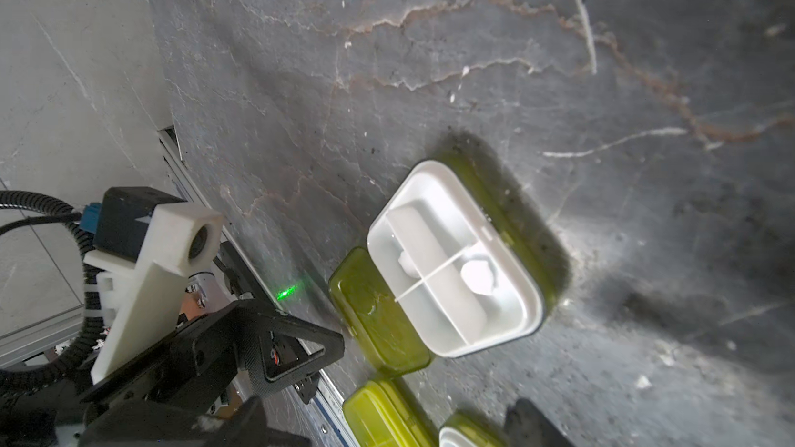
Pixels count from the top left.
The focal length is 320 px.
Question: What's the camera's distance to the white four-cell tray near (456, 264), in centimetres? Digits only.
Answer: 12.2

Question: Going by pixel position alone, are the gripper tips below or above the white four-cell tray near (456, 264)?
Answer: below

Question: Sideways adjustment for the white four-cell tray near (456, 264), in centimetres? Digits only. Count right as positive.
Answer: 2.3

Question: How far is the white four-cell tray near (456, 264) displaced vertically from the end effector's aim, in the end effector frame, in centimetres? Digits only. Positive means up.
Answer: 2.2

